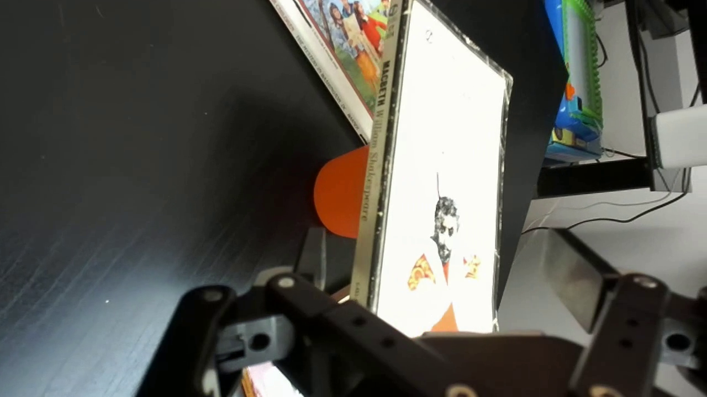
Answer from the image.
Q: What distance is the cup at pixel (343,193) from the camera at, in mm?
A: Its depth is about 255 millimetres.
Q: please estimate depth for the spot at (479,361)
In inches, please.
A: The spot at (479,361) sits about 3.4 inches away.
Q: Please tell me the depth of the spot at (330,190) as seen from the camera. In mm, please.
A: Around 265 millimetres.
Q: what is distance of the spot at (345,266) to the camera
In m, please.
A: 0.297 metres from the camera.
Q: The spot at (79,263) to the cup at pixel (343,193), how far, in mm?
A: Approximately 141 millimetres.
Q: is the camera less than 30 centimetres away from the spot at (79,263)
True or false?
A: True
